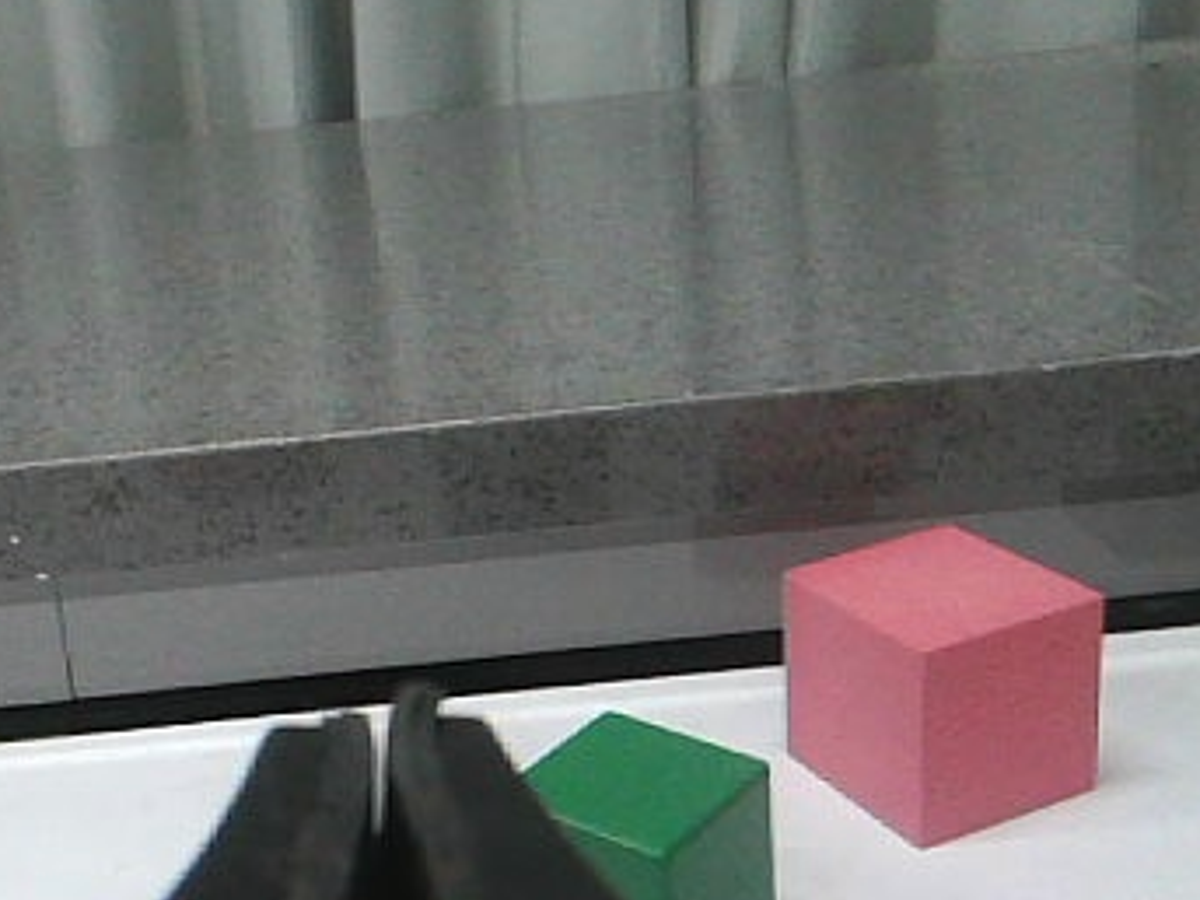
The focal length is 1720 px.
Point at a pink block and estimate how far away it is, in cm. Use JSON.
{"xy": [942, 653], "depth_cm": 44.1}
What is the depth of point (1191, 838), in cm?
45.1
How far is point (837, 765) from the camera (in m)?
0.48
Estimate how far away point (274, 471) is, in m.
0.53
